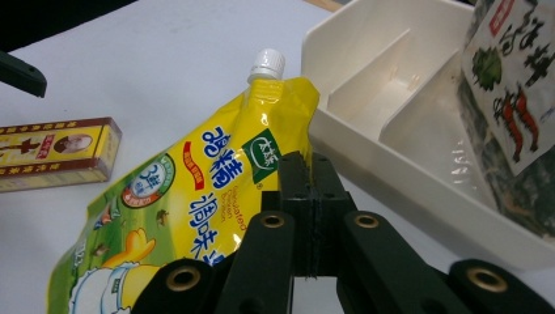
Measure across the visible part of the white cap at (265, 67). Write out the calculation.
Real size ≈ 1.8 cm
Opposite edges: (254, 64), (281, 73)
Size in pixels = √((281 − 254)² + (73 − 64)²) = 28 px
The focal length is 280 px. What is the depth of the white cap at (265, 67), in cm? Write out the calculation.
Depth = focal length × real size / size in pixels = 280 × 1.8 / 28 = 18.0 cm
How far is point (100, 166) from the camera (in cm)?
24.0
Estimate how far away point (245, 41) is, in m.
0.374
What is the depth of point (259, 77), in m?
0.178
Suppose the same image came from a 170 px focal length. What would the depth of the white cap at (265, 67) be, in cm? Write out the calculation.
Depth = focal length × real size / size in pixels = 170 × 1.8 / 28 = 10.9 cm
